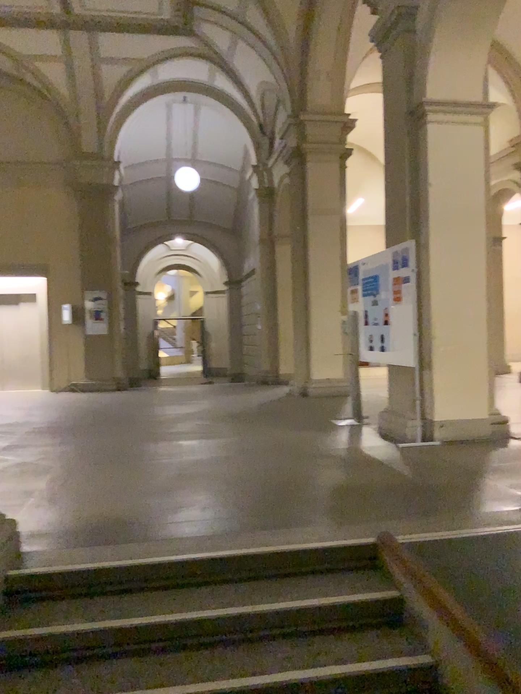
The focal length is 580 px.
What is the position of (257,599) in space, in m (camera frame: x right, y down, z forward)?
(-0.01, 1.19, 2.64)

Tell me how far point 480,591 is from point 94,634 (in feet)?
5.42

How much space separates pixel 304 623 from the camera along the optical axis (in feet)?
8.53

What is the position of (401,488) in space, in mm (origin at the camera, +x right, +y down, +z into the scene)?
(965, 1009, 3910)

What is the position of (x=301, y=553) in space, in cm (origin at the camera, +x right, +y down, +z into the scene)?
(21, 108, 291)

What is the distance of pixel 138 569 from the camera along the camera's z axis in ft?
9.10

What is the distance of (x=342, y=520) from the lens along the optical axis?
129 inches

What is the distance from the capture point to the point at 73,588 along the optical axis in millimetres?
2682

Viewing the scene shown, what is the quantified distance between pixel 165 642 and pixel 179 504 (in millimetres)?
1222

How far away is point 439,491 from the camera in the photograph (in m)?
3.81

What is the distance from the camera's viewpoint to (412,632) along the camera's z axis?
2.52 meters

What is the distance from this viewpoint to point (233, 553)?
2844 mm

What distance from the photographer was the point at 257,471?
4.45 m

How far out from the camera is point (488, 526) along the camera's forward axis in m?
3.12
